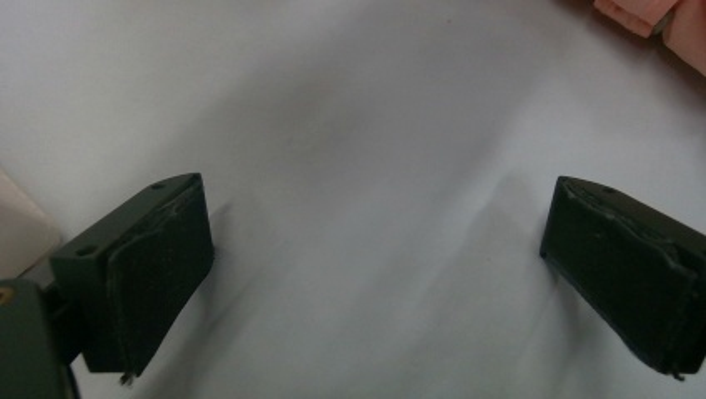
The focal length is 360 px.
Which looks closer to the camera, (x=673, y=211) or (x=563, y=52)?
(x=673, y=211)

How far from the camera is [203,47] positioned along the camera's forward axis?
126 millimetres

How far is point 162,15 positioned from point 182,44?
17 mm

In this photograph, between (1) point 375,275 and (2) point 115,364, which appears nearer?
(2) point 115,364

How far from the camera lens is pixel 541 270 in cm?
9.8

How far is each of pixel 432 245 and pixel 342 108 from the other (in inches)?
2.05

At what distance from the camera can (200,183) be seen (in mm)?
82

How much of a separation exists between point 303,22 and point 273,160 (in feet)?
0.19

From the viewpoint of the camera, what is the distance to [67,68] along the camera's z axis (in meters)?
0.12

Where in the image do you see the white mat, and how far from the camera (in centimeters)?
[358,125], 11.5 centimeters

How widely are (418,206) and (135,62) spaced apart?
107mm

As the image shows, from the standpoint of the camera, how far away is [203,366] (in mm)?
86

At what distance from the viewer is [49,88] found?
0.12 meters

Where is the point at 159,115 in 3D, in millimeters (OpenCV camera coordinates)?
(-62, -27, 114)

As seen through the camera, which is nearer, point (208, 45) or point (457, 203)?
point (457, 203)

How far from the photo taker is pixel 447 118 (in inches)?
4.61

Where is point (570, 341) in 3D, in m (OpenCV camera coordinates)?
(0.055, 0.036, 0.091)

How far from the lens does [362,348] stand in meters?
0.09
